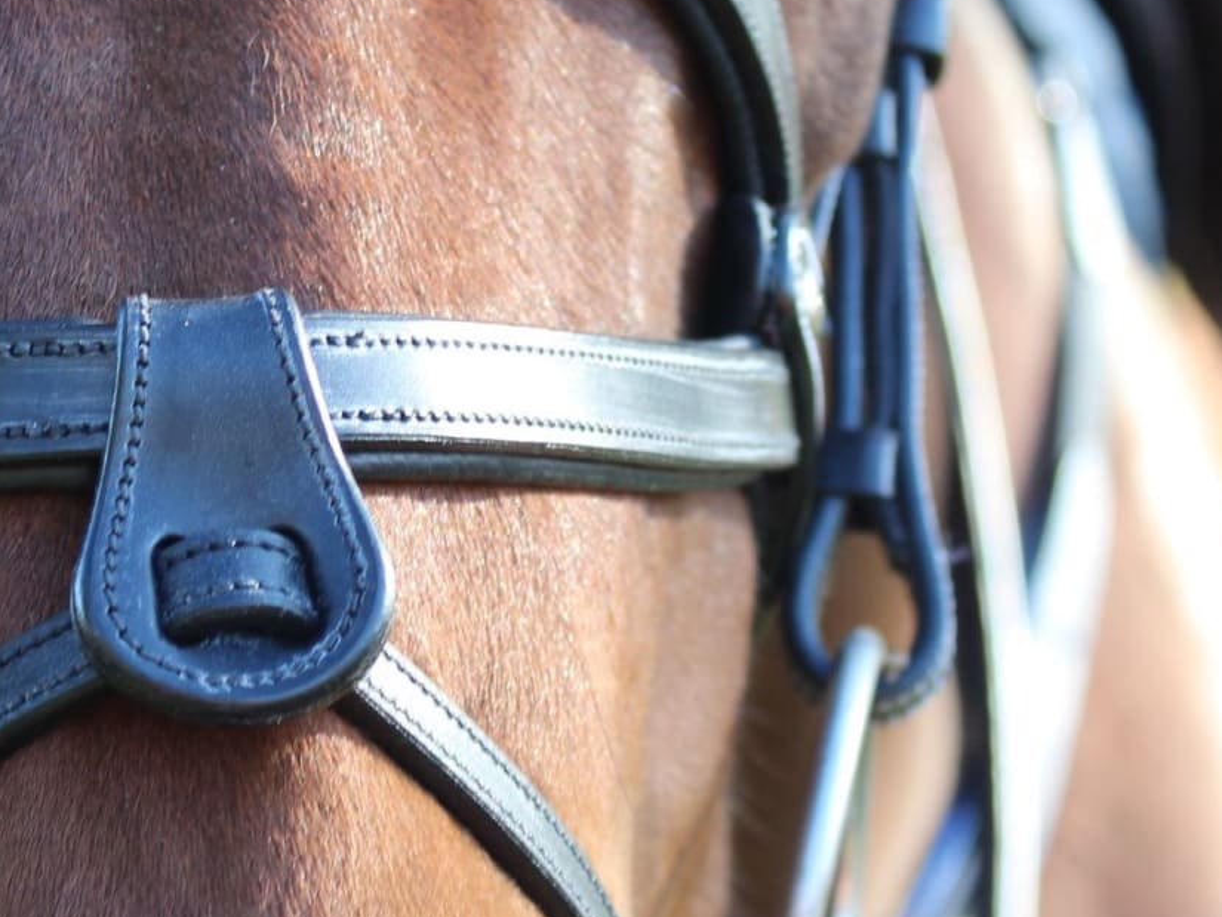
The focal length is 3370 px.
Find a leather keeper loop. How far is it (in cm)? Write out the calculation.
Location: (240, 489)
Endpoints: (205, 299), (245, 719)
Apparent span = sqrt((245 - 205)^2 + (719 - 299)^2) = 422 px
Actual span ≈ 5.3 cm
Distance from the camera = focal length * actual span / apparent span = 3370 * 5.3 / 422 = 42.3 cm
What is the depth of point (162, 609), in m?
0.42
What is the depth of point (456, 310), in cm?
44.9
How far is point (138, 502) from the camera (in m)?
0.42
